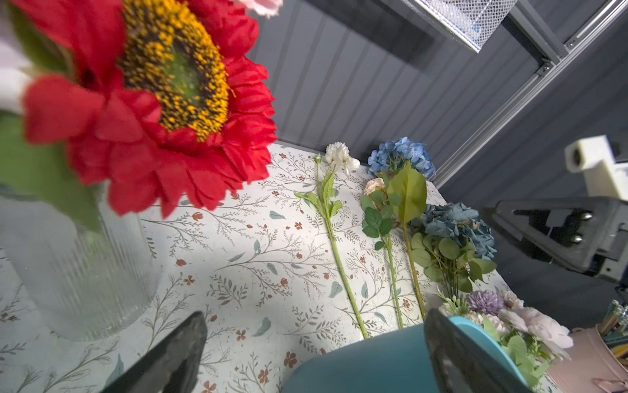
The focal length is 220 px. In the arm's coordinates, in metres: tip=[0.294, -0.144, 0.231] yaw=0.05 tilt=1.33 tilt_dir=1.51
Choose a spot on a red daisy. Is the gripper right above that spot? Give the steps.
Red daisy: pixel (163, 95)
Going straight down, the gripper lands: below the image
Gap right in the image ≈ -0.077 m
Gap up in the image ≈ 0.044 m
Image right, in the arm's axes = (cos(yaw), sin(yaw)) = (cos(0.05), sin(0.05)) = (0.999, 0.050)
Image up, in the arm's axes = (-sin(yaw), cos(yaw)) = (-0.050, 0.999)
Move = gap right × image right + gap up × image up = -0.077 × (0.999, 0.050) + 0.044 × (-0.050, 0.999) = (-0.079, 0.040) m
Goal = tip + move = (0.294, -0.144) + (-0.079, 0.040) = (0.215, -0.104) m
Distance to move = √((-0.079)² + 0.040²) = 0.089 m
Lined up (within 0.02 m)? 0.089 ≥ 0.02, so no
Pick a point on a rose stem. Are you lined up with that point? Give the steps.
Rose stem: pixel (388, 245)
Going straight down, the gripper lands: below the image
Gap right in the image ≈ 0.271 m
Gap up in the image ≈ 0.252 m
Image right, in the arm's axes = (cos(yaw), sin(yaw)) = (cos(0.05), sin(0.05)) = (0.999, 0.050)
Image up, in the arm's axes = (-sin(yaw), cos(yaw)) = (-0.050, 0.999)
Move = gap right × image right + gap up × image up = 0.271 × (0.999, 0.050) + 0.252 × (-0.050, 0.999) = (0.258, 0.265) m
Goal = tip + move = (0.294, -0.144) + (0.258, 0.265) = (0.552, 0.121) m
Distance to move = √(0.258² + 0.265²) = 0.370 m
Lined up (within 0.02 m)? 0.370 ≥ 0.02, so no
